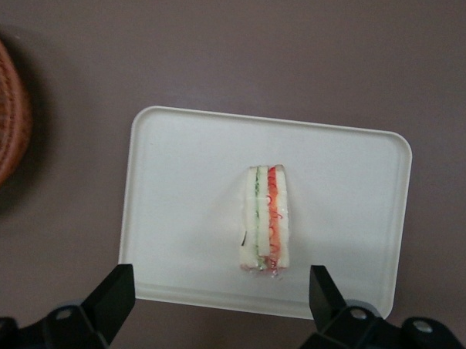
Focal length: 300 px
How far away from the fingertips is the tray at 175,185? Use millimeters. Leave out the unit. 266
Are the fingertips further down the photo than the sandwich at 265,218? yes
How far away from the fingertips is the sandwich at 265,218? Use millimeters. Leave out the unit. 189
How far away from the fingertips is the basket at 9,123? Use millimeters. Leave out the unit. 392
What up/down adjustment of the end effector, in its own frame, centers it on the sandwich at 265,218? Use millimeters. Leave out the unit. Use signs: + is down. 31
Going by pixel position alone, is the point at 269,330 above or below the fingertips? below
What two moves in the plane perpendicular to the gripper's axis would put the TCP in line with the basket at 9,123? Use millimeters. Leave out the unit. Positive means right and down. (-296, -79)
